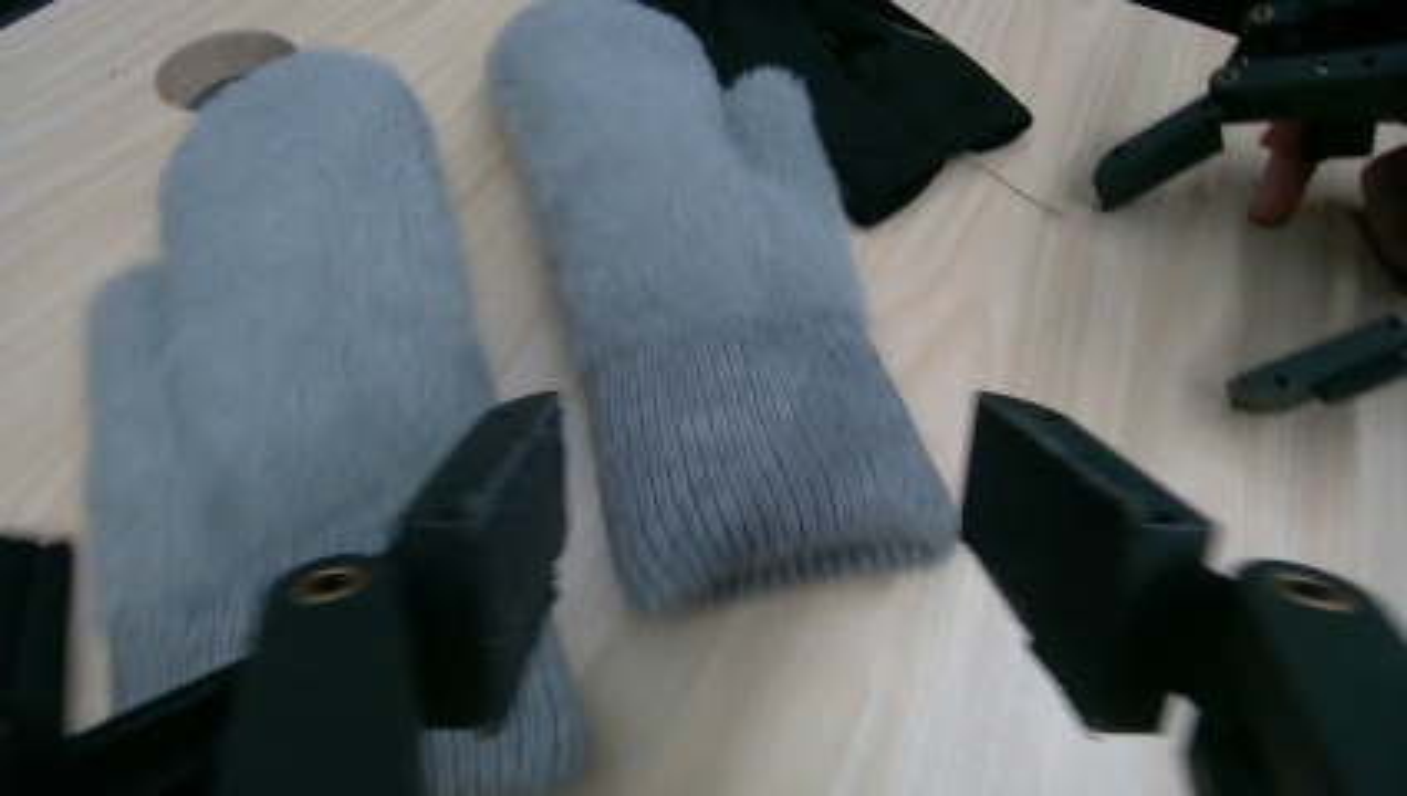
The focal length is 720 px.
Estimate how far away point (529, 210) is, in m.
0.238
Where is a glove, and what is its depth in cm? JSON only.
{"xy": [917, 107], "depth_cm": 26.9}
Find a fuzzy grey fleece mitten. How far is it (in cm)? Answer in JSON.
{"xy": [774, 485], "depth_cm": 16.8}
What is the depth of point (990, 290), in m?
0.241
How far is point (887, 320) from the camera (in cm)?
23.0
